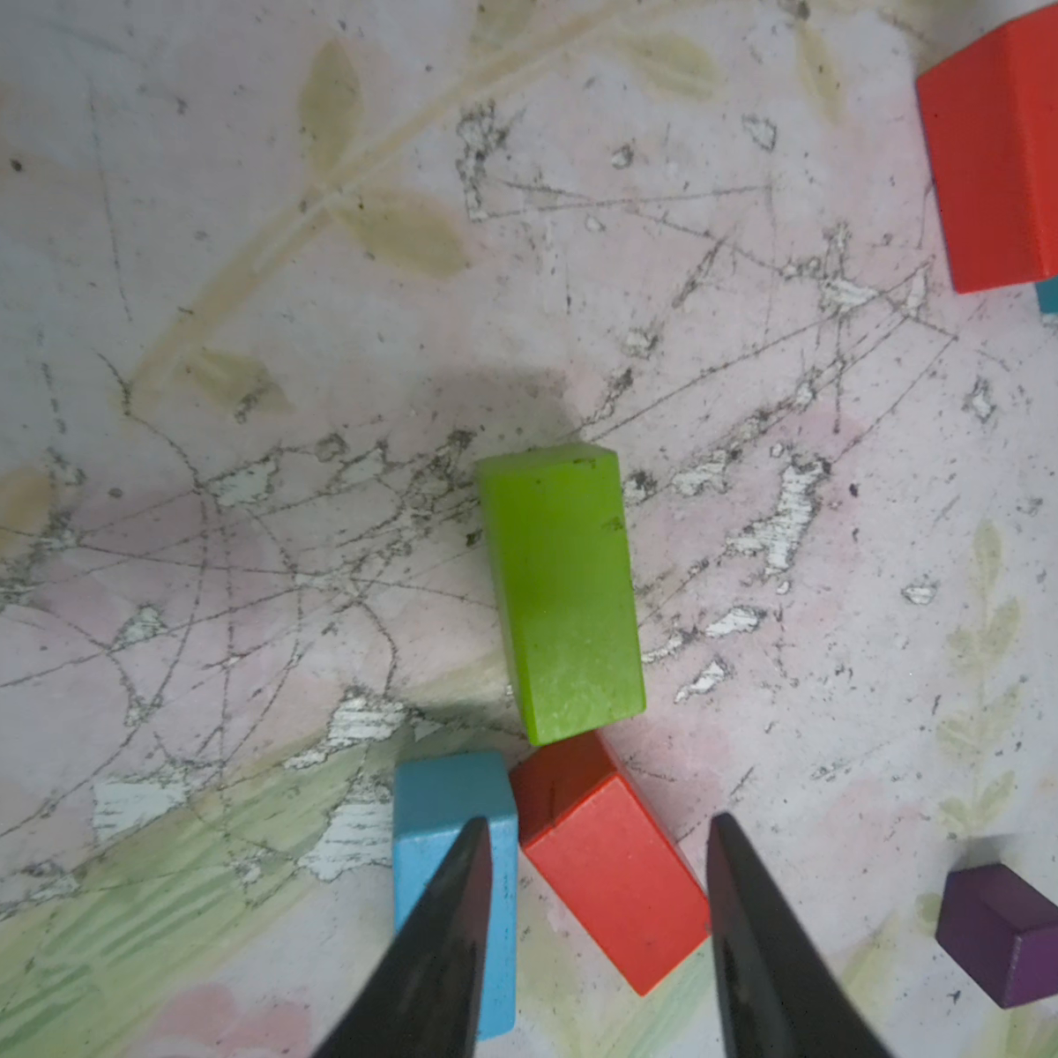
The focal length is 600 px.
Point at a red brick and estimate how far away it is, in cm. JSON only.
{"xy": [614, 877], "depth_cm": 15.1}
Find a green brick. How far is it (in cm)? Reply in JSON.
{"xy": [563, 596], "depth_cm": 13.4}
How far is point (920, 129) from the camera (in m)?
0.175
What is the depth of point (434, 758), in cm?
15.9
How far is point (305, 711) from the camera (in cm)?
14.9
